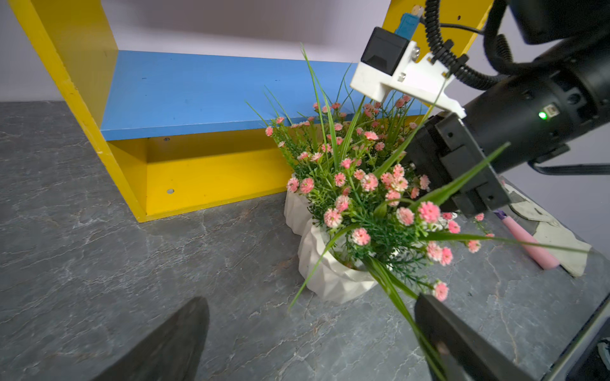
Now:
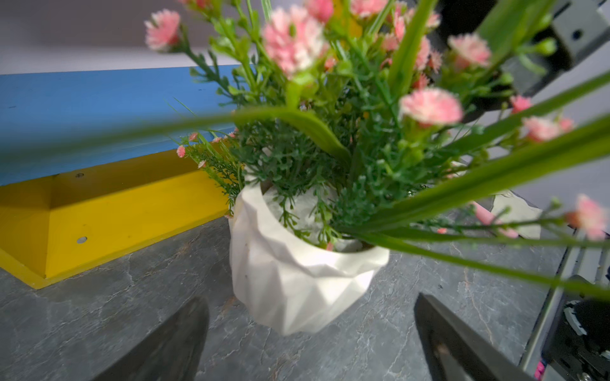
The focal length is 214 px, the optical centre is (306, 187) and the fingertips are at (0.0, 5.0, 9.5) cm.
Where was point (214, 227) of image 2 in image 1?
[269, 201]
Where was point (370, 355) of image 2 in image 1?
[398, 336]
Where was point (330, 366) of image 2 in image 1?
[361, 335]
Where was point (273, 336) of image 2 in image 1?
[315, 300]
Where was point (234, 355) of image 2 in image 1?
[283, 306]
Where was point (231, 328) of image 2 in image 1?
[281, 285]
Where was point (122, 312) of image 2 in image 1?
[198, 253]
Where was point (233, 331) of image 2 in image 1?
[283, 288]
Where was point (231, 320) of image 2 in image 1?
[282, 279]
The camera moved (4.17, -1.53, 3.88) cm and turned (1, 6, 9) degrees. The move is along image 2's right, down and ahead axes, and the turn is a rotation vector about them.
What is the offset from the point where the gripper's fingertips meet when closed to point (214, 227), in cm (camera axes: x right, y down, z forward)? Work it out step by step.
Same point in image 1: (269, 201)
Lens distortion: small
Without the rotation = (269, 201) rotated by (-1, -6, -9) degrees = (248, 213)
Disparity in x = 248 - 214 = 34 px
Pixels from centre = 248 - 306 = -58 px
Depth = (focal length · move right - pixels from centre · move ahead) / disparity = (214 · 4.17 - (-58) · 3.88) / 34 = (892.38 - (-225.04)) / 34 = 1117.42 / 34 = 32.9 cm
Right of the camera ≈ -14.2 cm
Down from the camera ≈ 5.7 cm
From the fingertips = (right, down, depth) - fingertips = (-14.2, 5.7, 32.9) - (0.0, 5.0, 9.5) = (-14.2, 0.7, 23.4) cm
Is that point where the fingertips would close? no
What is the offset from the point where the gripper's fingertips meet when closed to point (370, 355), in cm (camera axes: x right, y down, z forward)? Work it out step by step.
Same point in image 1: (398, 336)
Lens distortion: small
Without the rotation = (398, 336) rotated by (-1, -6, -9) degrees = (395, 321)
Disparity in y = 321 - 355 = -34 px
Pixels from centre = 321 - 187 = 134 px
Depth = (focal length · move down - pixels from centre · move ahead) / disparity = (214 · (-1.53) - 134 · 3.88) / (-34) = (-327.42 - 519.92) / (-34) = -847.34 / (-34) = 24.9 cm
Right of the camera ≈ 7.4 cm
Down from the camera ≈ 18.4 cm
From the fingertips = (right, down, depth) - fingertips = (7.4, 18.4, 24.9) - (0.0, 5.0, 9.5) = (7.4, 13.4, 15.4) cm
Is that point where the fingertips would close? no
